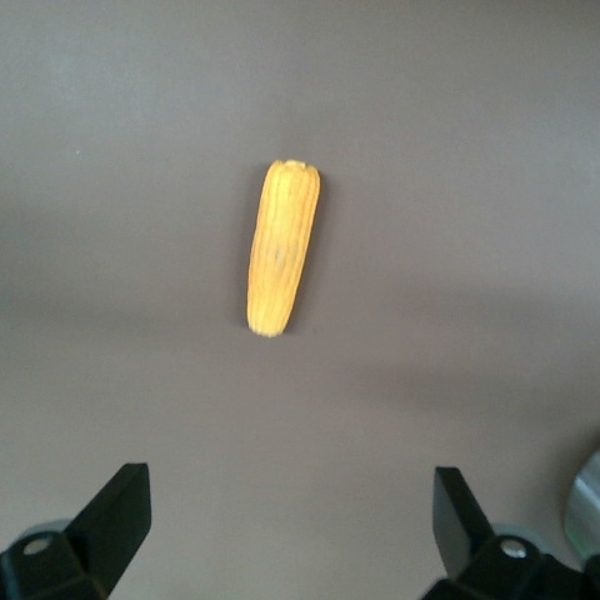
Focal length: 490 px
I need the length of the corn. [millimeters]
155mm
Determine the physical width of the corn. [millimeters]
46mm
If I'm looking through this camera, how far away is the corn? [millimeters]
403mm
